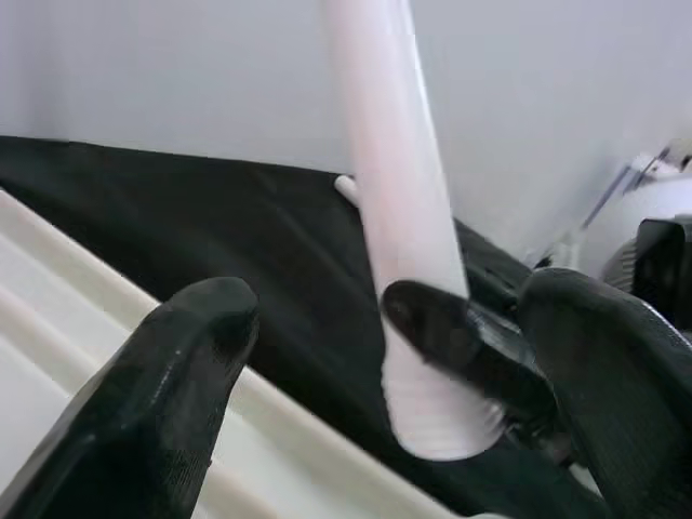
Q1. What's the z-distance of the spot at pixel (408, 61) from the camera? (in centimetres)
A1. Close to 17.5 cm.

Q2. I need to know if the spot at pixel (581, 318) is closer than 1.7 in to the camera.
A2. Nope

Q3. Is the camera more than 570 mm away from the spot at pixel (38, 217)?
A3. Nope

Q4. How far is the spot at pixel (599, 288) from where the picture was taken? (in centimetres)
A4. Roughly 8.2 cm.

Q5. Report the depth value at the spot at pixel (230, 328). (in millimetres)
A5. 82 mm, roughly.

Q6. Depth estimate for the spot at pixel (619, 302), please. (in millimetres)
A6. I'd estimate 75 mm.

